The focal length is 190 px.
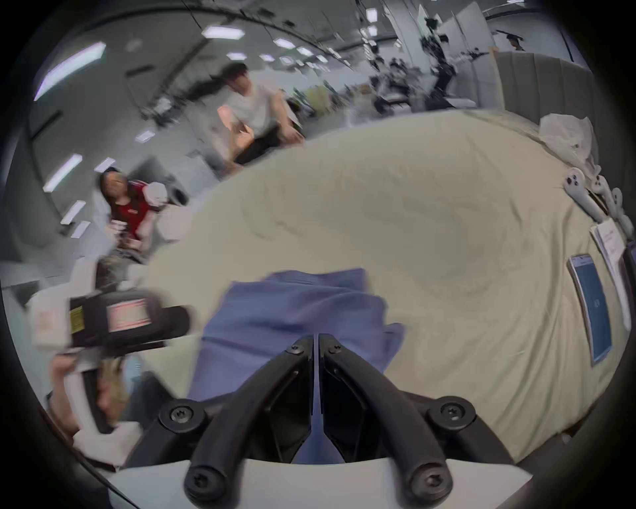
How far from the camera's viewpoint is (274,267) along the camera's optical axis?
292 mm

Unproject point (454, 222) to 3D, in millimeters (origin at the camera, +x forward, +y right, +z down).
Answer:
(212, 187, -44)

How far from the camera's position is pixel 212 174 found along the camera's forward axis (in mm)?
2374

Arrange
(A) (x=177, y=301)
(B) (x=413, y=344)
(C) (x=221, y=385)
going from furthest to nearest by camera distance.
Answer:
(A) (x=177, y=301) > (C) (x=221, y=385) > (B) (x=413, y=344)

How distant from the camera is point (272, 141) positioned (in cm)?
126.4

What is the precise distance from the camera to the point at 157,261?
63.3cm

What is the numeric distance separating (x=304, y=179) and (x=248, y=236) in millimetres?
224

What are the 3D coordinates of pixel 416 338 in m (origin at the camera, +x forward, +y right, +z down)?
(0.150, 0.092, 0.078)

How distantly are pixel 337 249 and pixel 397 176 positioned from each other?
0.208m

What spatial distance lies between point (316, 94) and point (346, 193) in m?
6.571

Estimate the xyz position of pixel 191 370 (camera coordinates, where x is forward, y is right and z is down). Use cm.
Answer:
(20.8, -19.2, 17.6)

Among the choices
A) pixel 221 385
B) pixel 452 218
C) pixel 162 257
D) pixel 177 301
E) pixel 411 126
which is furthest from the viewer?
pixel 162 257

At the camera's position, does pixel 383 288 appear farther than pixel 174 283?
No

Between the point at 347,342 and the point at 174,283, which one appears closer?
the point at 347,342

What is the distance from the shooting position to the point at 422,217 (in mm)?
242

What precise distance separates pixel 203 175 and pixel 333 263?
9.354ft

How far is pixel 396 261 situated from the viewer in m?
0.214

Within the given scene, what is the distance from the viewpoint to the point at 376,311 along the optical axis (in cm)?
18.1

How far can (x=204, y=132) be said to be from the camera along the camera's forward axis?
5365 millimetres

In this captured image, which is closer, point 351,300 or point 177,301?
point 351,300

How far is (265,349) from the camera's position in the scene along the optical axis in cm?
19.0

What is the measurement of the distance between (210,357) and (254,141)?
1.541 metres

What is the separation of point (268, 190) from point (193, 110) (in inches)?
315.53
